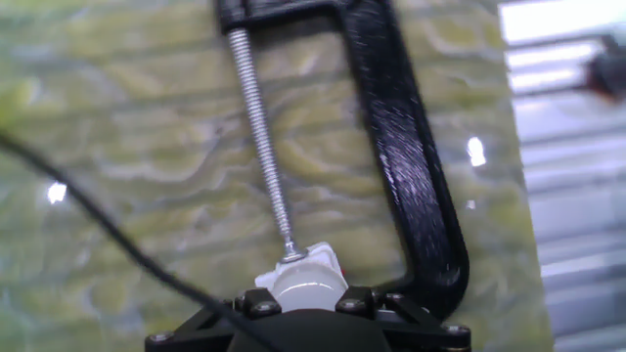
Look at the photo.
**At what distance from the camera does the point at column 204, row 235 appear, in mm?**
344

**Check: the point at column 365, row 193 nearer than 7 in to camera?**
No.

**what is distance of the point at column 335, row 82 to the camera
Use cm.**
34.7

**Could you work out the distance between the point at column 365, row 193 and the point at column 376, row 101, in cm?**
7.1

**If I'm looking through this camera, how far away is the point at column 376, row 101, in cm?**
33.4

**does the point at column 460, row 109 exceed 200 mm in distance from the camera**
Yes.

